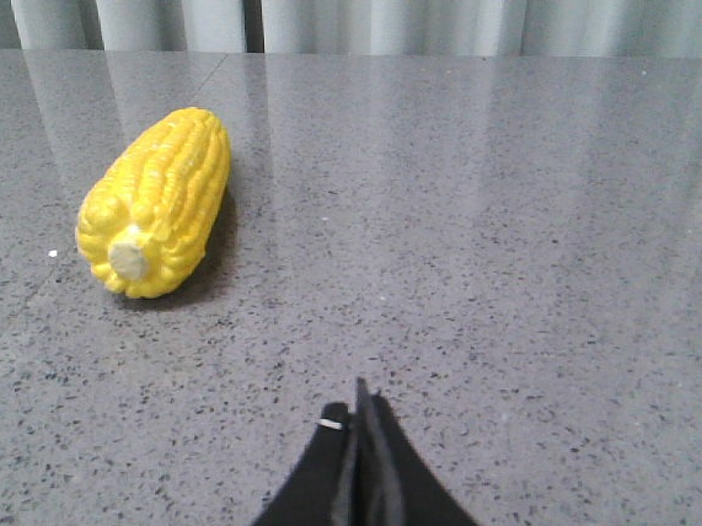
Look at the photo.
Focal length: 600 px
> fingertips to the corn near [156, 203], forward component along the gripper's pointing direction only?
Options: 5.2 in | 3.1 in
5.2 in
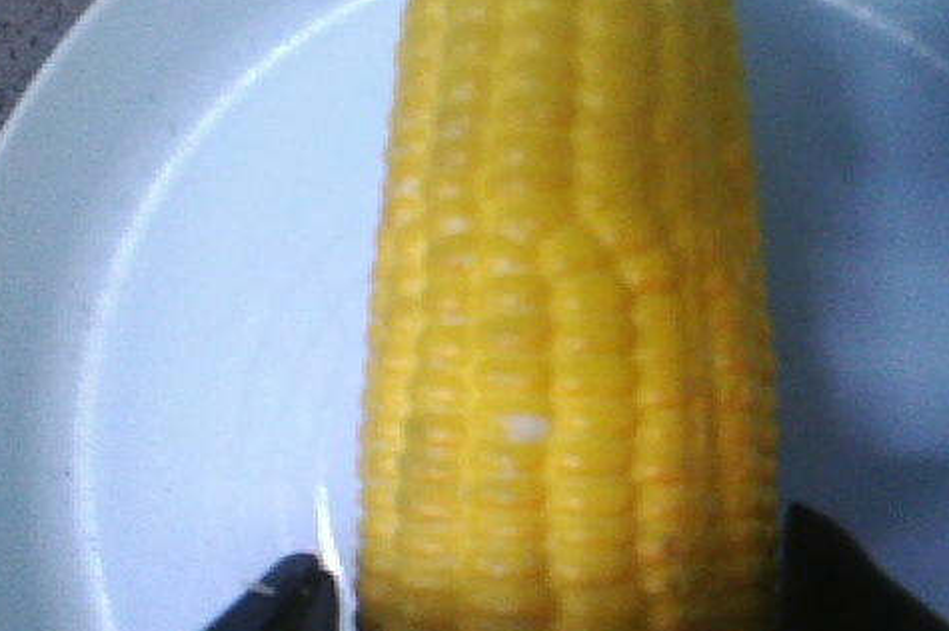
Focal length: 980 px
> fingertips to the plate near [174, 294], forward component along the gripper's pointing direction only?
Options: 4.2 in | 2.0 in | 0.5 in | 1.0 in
2.0 in
